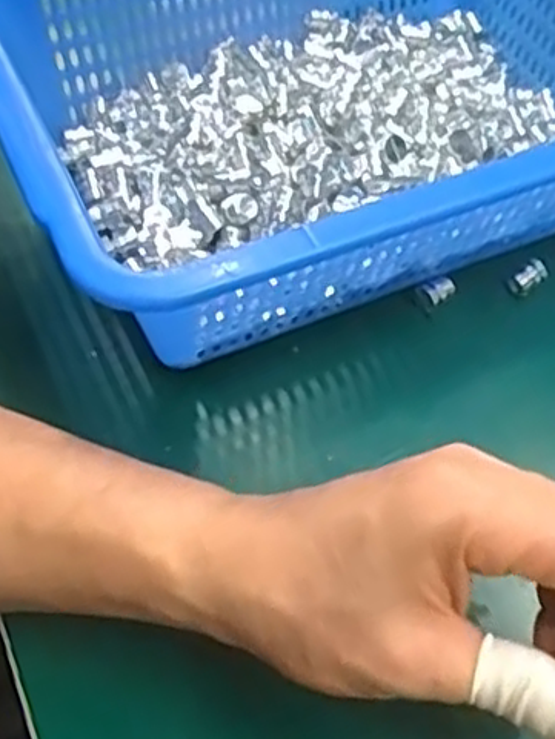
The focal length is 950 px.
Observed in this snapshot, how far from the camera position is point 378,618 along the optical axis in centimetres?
26.6

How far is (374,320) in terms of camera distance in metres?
0.439

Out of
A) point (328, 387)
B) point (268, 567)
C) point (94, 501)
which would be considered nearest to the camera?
point (268, 567)

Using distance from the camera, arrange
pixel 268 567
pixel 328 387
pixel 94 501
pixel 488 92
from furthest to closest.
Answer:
pixel 488 92
pixel 328 387
pixel 94 501
pixel 268 567

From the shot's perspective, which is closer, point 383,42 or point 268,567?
point 268,567

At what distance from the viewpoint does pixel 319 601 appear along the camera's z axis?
27.2 centimetres

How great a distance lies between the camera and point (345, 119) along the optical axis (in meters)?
0.436

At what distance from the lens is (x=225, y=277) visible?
0.318 meters

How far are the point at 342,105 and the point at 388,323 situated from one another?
4.12 inches

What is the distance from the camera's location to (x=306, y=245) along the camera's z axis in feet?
1.076

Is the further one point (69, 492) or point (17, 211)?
point (17, 211)

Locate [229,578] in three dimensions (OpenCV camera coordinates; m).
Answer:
(-0.014, 0.061, 0.279)

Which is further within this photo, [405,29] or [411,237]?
[405,29]

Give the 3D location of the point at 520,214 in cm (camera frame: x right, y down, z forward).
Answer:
(10.8, -6.9, 41.3)

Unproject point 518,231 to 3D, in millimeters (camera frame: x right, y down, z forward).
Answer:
(111, -64, 428)

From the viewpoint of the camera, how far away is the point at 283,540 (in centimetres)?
27.8

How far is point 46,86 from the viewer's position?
47.7 centimetres

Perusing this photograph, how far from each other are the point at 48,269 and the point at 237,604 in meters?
0.235

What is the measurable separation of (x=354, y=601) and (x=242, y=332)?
0.155 meters

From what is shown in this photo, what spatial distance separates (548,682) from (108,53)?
1.198 ft

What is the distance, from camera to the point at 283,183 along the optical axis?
0.412m

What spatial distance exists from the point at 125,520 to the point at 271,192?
6.78 inches

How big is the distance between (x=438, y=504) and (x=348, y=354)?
0.189m
